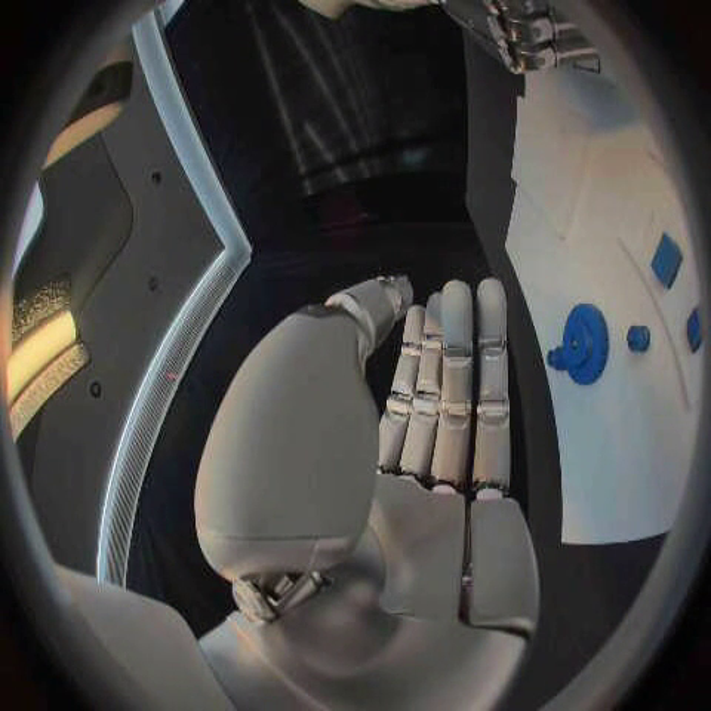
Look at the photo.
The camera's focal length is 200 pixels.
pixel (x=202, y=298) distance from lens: 1.23 m
